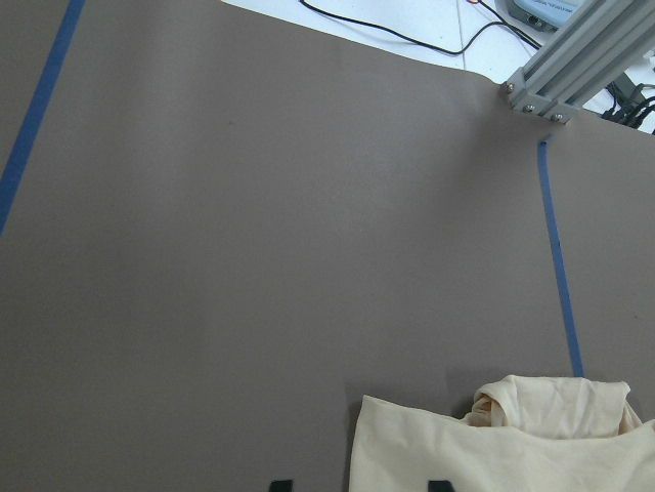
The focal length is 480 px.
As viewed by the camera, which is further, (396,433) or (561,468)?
(561,468)

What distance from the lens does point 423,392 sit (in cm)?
31.1

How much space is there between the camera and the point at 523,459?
0.313 meters

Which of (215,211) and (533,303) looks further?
(533,303)

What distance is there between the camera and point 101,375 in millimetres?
253

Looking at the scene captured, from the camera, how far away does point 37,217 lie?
273mm

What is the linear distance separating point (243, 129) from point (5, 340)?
0.645ft

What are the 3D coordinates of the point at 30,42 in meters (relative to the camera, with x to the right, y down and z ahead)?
(-0.198, -0.137, 0.315)

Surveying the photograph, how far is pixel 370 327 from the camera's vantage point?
316 mm

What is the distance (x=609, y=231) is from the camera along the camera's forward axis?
43.2 cm

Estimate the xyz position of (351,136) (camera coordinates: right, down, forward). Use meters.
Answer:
(0.019, -0.088, 0.375)

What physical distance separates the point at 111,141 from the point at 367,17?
420 mm

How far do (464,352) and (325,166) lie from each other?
166mm

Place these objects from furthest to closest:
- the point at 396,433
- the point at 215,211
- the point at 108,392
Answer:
the point at 215,211
the point at 396,433
the point at 108,392

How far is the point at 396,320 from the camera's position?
32.4cm

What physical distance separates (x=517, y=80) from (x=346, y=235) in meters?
0.237

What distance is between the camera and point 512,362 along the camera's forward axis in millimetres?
341

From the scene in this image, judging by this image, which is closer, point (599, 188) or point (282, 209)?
point (282, 209)

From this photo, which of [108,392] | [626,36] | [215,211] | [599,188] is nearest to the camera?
[108,392]

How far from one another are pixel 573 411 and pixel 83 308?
33.2 centimetres

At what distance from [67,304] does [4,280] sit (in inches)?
1.35

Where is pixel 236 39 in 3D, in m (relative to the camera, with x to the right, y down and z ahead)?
(-0.072, -0.165, 0.375)

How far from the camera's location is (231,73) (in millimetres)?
360
